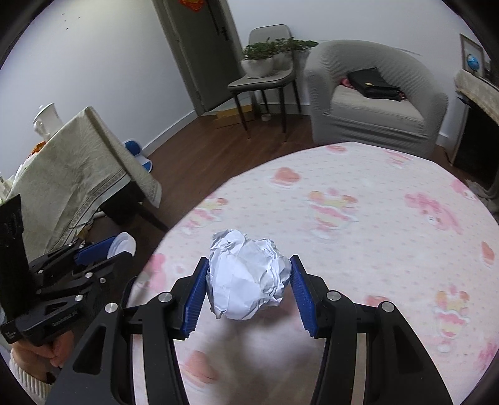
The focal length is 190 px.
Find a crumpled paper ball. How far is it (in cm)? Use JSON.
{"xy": [246, 277], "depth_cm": 9.2}
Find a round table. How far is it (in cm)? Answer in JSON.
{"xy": [374, 218], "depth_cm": 15.5}
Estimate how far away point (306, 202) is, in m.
0.188
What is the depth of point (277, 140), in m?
1.250
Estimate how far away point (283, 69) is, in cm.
107.3
